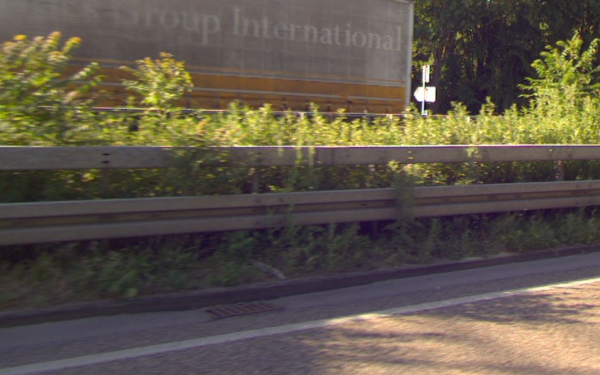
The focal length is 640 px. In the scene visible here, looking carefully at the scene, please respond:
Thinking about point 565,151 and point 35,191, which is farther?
point 565,151

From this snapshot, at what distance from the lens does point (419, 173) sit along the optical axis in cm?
692

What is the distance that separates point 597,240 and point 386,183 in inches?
107

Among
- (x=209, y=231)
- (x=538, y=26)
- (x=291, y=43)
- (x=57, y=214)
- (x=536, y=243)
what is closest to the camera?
(x=57, y=214)

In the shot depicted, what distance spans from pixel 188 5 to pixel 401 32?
5.12 meters

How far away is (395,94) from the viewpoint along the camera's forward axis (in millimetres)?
15406

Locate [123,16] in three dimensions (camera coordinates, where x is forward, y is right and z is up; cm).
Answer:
(1289, -336, 320)

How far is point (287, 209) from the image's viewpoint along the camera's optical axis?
6.21m

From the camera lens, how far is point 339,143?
23.3 feet

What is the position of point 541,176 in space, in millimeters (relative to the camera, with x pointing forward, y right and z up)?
(8032, 3120, 126)

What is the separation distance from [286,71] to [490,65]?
1024 inches

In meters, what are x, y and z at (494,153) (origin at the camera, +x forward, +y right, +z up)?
(7.28, 2.26, 0.37)

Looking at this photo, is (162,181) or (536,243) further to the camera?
(536,243)

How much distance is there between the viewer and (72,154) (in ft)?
18.3

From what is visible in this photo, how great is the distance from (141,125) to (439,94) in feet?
35.5

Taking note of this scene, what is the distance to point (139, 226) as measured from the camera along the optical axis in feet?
18.6

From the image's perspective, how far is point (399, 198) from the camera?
6.45m

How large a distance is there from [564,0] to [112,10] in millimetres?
30311

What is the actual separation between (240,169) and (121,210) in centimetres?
121

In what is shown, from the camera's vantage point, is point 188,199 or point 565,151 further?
point 565,151

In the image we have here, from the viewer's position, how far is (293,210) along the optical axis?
20.6 feet

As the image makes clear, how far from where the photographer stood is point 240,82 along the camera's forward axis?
14.0 meters

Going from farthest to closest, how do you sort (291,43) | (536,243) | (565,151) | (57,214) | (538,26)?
(538,26), (291,43), (565,151), (536,243), (57,214)
